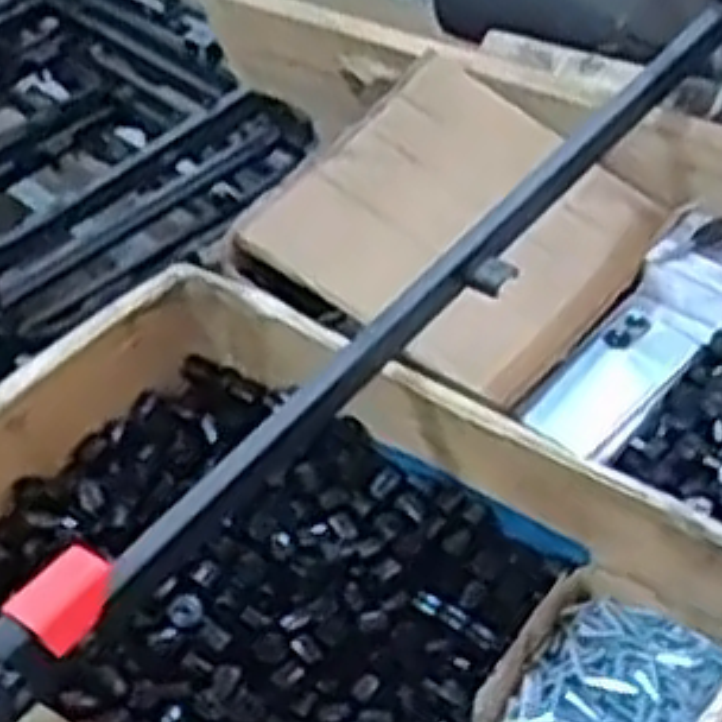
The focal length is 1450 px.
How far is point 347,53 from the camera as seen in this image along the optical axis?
1.338 metres

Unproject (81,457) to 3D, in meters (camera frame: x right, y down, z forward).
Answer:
(-0.197, 0.070, 1.060)

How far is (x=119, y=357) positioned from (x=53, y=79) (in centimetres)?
139.9

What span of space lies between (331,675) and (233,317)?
0.892ft

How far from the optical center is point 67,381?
1049 millimetres

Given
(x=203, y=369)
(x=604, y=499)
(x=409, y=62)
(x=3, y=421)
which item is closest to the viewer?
(x=604, y=499)

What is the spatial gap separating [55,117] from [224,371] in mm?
1413

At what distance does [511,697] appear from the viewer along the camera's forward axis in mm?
934

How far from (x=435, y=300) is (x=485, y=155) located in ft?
0.876

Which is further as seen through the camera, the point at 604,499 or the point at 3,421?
the point at 3,421

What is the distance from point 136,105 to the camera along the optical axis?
7.569ft

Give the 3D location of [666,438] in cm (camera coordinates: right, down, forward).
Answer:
(22.6, 5.6, 106.5)

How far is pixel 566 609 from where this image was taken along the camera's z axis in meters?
0.971

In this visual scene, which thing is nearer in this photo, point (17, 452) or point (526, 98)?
point (17, 452)

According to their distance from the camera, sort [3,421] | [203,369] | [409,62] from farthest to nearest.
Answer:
[409,62] > [203,369] > [3,421]

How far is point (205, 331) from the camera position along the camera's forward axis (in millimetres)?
1104

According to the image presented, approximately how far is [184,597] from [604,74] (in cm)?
63.9

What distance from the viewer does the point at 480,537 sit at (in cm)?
100.4

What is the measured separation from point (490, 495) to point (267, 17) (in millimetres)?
572

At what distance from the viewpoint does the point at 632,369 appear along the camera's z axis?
3.692 feet

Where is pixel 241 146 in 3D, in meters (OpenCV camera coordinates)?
(-0.160, -0.290, 2.081)

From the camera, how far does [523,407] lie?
3.615 ft

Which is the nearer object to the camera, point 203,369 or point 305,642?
point 305,642
